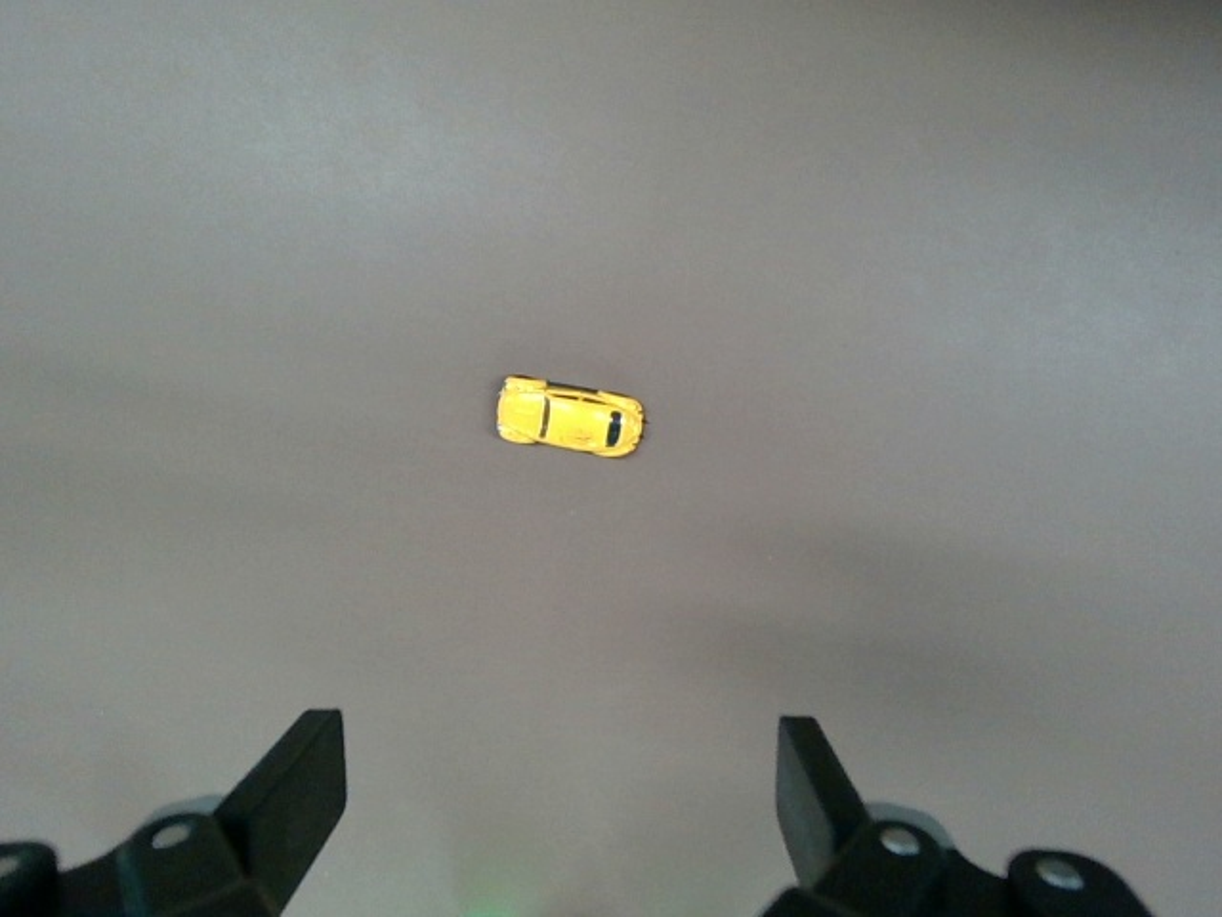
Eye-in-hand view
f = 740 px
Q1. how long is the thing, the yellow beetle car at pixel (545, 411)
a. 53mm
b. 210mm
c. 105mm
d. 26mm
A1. c.

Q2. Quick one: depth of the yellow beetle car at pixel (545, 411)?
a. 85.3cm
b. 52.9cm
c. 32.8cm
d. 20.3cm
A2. b.

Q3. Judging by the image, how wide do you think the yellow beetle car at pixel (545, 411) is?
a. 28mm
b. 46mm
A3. b.

